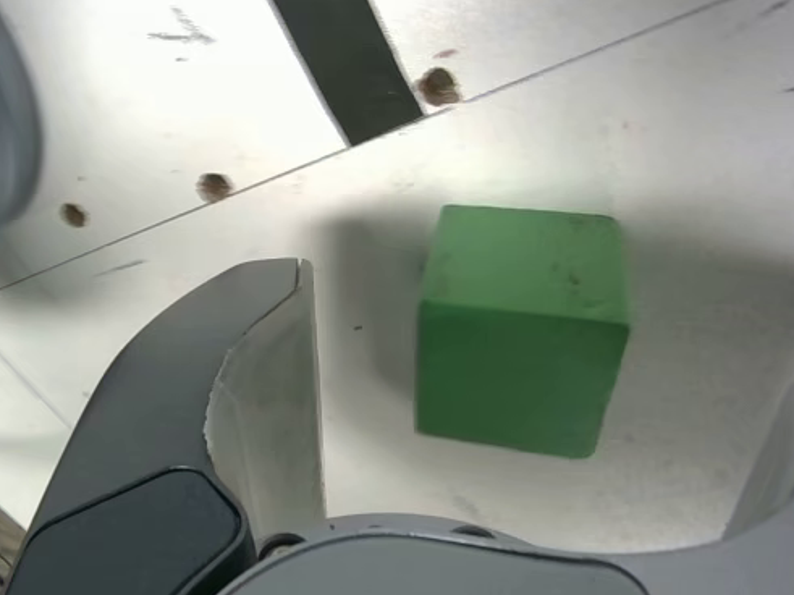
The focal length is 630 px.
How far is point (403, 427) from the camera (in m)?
0.209
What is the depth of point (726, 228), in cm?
13.7
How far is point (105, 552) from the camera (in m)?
0.066
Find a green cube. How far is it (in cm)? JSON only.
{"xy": [523, 330], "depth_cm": 12.2}
